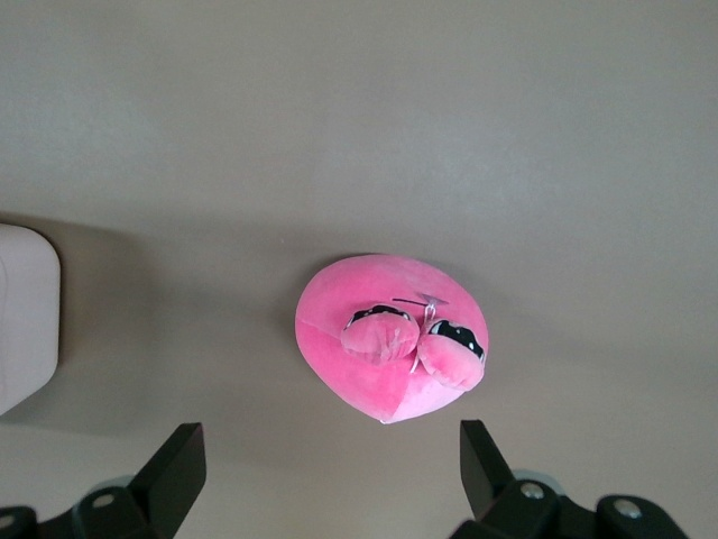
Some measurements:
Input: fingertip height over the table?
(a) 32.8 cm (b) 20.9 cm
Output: a
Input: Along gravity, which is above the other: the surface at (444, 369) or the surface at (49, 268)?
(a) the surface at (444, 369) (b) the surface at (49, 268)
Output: a
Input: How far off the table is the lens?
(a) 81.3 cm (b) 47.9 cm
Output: b
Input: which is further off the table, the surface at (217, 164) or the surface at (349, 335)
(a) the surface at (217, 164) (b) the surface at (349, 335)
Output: b
